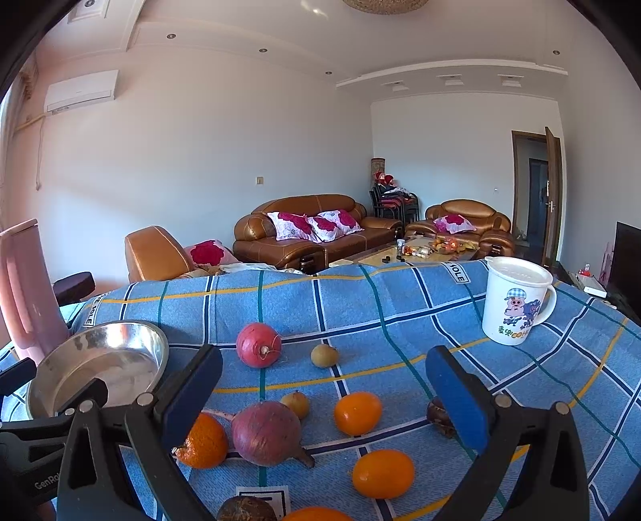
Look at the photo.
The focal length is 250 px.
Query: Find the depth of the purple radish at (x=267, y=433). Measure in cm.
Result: The purple radish at (x=267, y=433) appears at a camera distance of 13.0cm.
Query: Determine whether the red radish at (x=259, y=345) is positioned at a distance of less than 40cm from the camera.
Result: Yes
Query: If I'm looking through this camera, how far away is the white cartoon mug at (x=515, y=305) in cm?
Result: From the lens, the white cartoon mug at (x=515, y=305) is about 22.6cm away.
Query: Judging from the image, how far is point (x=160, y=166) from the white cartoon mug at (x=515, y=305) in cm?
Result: The estimated distance from the white cartoon mug at (x=515, y=305) to point (x=160, y=166) is 261.7cm.
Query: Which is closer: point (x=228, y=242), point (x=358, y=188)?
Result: Of point (x=228, y=242) and point (x=358, y=188), the lower depth value goes to point (x=228, y=242).
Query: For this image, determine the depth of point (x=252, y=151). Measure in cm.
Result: Judging by eye, point (x=252, y=151) is 250.4cm from the camera.
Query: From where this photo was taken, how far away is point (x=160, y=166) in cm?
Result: Point (x=160, y=166) has a depth from the camera of 180.2cm.
